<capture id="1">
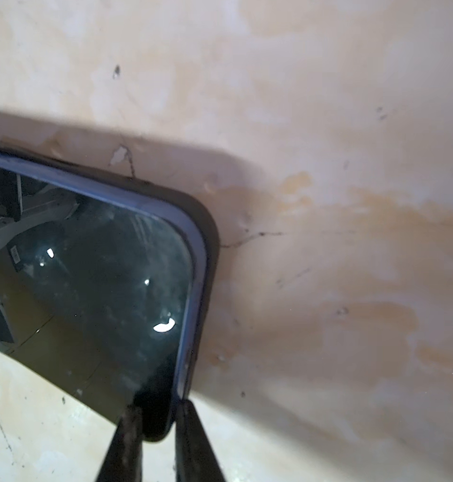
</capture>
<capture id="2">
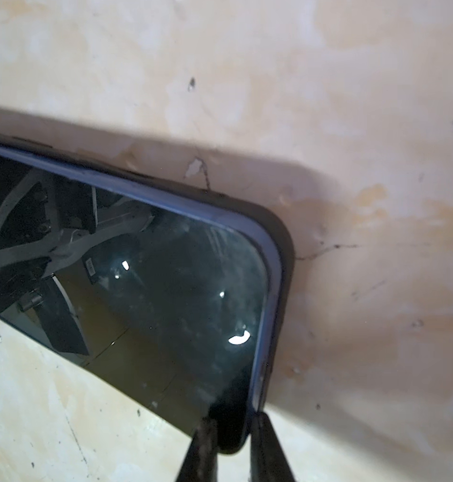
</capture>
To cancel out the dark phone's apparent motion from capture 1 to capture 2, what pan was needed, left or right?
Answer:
Right
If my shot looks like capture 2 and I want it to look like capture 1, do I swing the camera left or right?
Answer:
Right
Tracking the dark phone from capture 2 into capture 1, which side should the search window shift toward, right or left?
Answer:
Left
